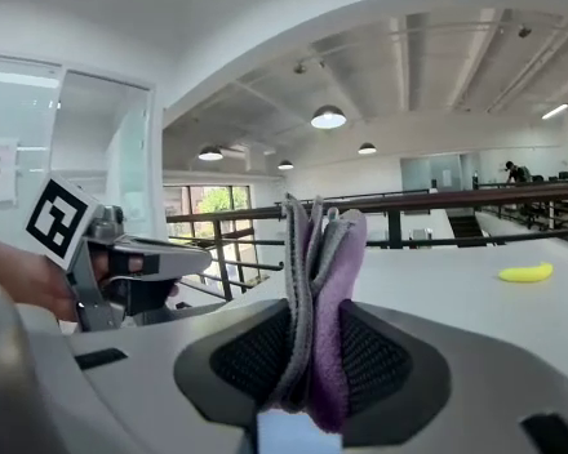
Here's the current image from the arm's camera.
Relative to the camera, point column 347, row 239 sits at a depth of 103 millimetres.
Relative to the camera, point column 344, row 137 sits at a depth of 5973 millimetres.
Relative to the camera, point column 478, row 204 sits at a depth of 606 millimetres.
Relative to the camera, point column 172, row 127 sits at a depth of 4522 millimetres.
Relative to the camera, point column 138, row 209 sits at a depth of 1929 millimetres.
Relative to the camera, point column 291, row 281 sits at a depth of 102 millimetres.
